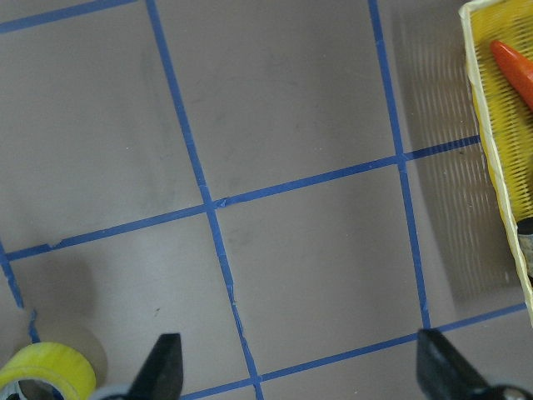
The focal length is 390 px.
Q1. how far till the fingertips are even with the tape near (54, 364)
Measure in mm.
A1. 262 mm

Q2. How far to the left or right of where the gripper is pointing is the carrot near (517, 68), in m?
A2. 0.27 m to the right

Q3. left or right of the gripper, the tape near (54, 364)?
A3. left

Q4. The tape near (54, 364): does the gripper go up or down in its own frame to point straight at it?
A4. down

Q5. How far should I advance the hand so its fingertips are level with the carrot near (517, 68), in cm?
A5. 29 cm

